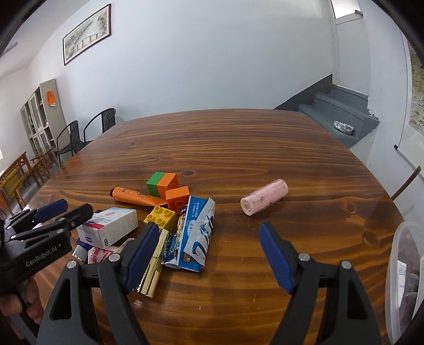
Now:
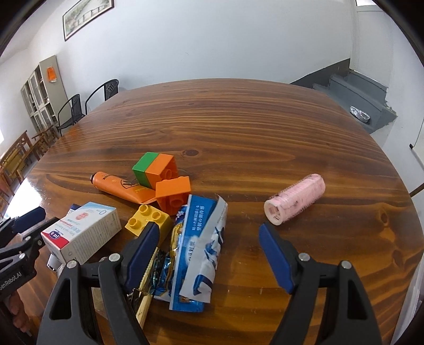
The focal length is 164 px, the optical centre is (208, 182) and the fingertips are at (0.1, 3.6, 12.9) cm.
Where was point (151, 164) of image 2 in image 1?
[160, 179]
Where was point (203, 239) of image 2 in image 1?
[199, 221]
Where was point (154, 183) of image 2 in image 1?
[163, 192]
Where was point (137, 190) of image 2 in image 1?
[151, 198]
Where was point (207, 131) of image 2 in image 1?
[200, 157]
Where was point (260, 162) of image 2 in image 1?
[240, 176]
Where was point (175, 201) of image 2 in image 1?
[179, 203]
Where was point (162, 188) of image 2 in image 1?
[170, 194]
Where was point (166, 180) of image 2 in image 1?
[172, 189]
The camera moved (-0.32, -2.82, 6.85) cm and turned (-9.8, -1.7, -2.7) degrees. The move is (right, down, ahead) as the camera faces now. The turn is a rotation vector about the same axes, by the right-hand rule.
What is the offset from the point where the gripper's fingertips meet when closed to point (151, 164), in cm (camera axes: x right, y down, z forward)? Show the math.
Same point in image 1: (160, 179)
Lens distortion: small
Corrected for the turn = (160, 179) rotated by (9.8, 1.7, 2.7) degrees = (165, 149)
Disparity in y = 149 - 164 = -15 px
Pixels from centre = 149 - 182 = -33 px
Depth = (focal length * move down - pixels from centre * move ahead) / disparity = (164 * (-2.82) - (-33) * 6.85) / (-15) = (-462.48 - (-226.05)) / (-15) = -236.43 / (-15) = 15.8 cm
Right of the camera ≈ -5.8 cm
Down from the camera ≈ -1.8 cm
From the fingertips = (right, down, depth) - fingertips = (-5.8, -1.8, 15.8) - (0.1, 3.6, 12.9) = (-5.9, -5.4, 2.9) cm
Would the fingertips close on that exact spot? no
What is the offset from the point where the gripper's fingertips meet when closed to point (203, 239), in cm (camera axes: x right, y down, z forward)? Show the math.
Same point in image 1: (199, 221)
Lens distortion: small
Corrected for the turn = (199, 221) rotated by (9.8, 1.7, 2.7) degrees = (203, 192)
Disparity in y = 192 - 239 = -47 px
Pixels from centre = 192 - 182 = 10 px
Depth = (focal length * move down - pixels from centre * move ahead) / disparity = (164 * (-2.82) - 10 * 6.85) / (-47) = (-462.48 - 68.5) / (-47) = -530.98 / (-47) = 11.3 cm
Right of the camera ≈ -0.4 cm
Down from the camera ≈ 4.1 cm
From the fingertips = (right, down, depth) - fingertips = (-0.4, 4.1, 11.3) - (0.1, 3.6, 12.9) = (-0.5, 0.5, -1.6) cm
Would the fingertips close on that exact spot? yes
